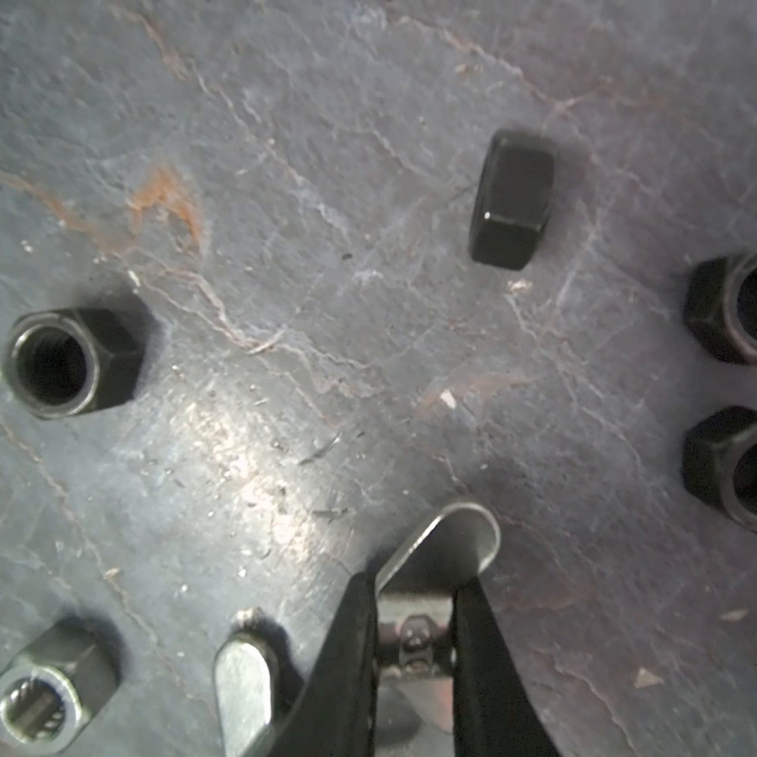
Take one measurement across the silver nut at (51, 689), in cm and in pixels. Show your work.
Physical size ≈ 2.1 cm
Endpoints: (15, 657), (87, 722)
Size in the image = √((87 − 15)² + (722 − 657)²) = 97 px
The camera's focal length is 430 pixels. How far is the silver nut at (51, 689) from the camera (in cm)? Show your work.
Distance from the camera = focal length × physical size / size in the image = 430 × 2.1 / 97 = 9.3 cm
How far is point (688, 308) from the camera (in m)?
0.090
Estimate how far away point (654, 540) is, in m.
0.096
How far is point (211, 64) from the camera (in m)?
0.091
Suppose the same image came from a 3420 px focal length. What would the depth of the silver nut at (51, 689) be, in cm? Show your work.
Distance from the camera = focal length × physical size / size in the image = 3420 × 2.1 / 97 = 74.0 cm
